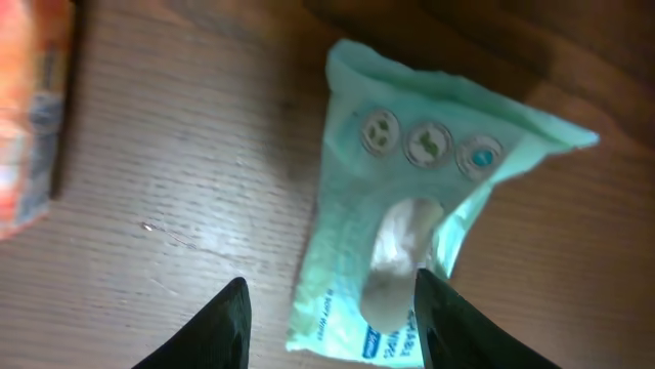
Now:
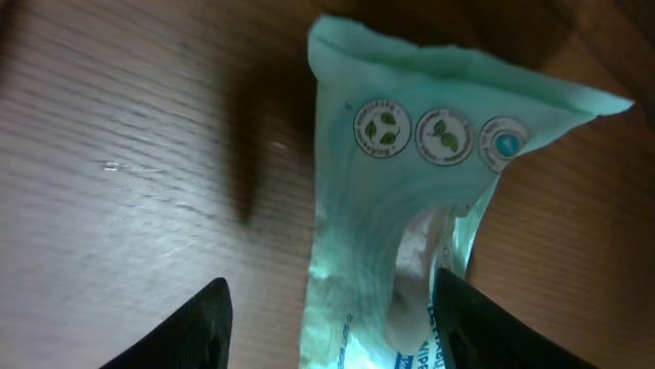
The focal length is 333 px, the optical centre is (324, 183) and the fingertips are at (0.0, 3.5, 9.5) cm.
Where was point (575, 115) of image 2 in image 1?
[549, 142]
